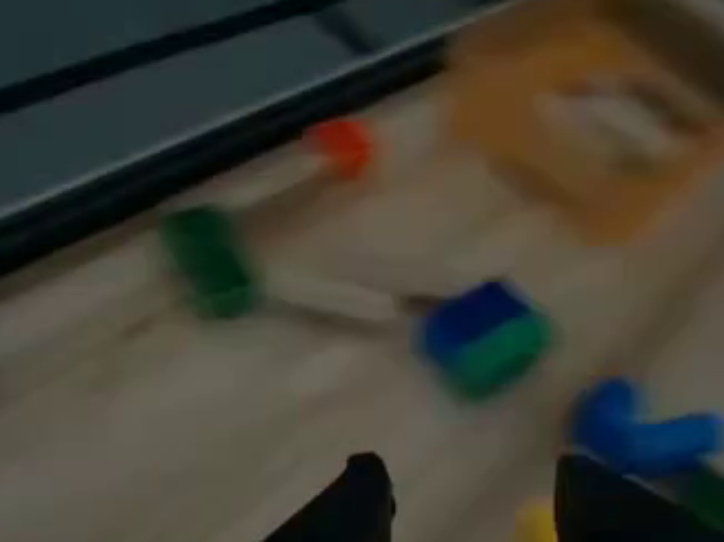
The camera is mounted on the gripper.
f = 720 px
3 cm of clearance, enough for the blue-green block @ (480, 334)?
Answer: no
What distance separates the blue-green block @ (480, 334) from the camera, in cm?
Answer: It's roughly 40.6 cm from the lens.
